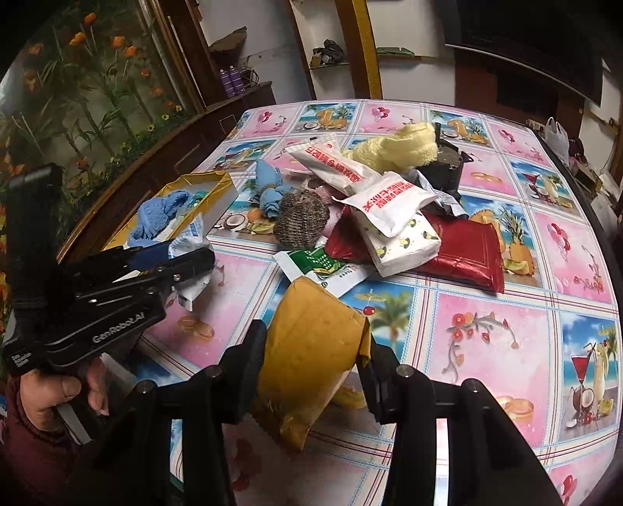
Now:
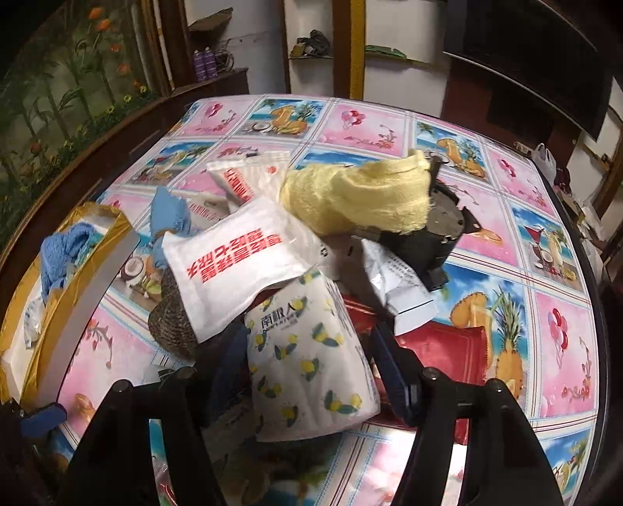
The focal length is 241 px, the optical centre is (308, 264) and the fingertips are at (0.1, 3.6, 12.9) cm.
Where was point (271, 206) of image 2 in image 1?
[347, 160]
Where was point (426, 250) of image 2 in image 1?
[442, 175]
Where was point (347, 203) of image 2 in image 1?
[392, 153]
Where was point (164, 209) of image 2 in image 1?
[265, 172]
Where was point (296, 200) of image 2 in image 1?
[359, 159]
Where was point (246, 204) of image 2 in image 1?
[332, 160]
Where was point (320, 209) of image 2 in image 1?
[376, 161]
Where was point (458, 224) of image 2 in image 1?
[459, 160]
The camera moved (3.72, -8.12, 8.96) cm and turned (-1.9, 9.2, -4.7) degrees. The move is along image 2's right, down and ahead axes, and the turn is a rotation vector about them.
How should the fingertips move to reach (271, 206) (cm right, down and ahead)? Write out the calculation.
In image 1: (347, 160)
Lens distortion: too large to triangulate
Estimated depth: about 15.2 cm
Right of the camera: about -2.4 cm
Down from the camera: about -3.8 cm
From the fingertips = (right, down, depth) - fingertips = (-2.4, -3.8, 15.2) - (0.1, 3.6, 12.9) = (-2.5, -7.4, 2.3) cm
Between the fingers? no
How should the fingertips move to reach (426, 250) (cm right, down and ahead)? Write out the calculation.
In image 1: (442, 175)
Lens distortion: too large to triangulate
Estimated depth: about 14.0 cm
Right of the camera: about 7.5 cm
Down from the camera: about -0.9 cm
From the fingertips = (right, down, depth) - fingertips = (7.5, -0.9, 14.0) - (0.1, 3.6, 12.9) = (7.4, -4.5, 1.1) cm
Between the fingers? no
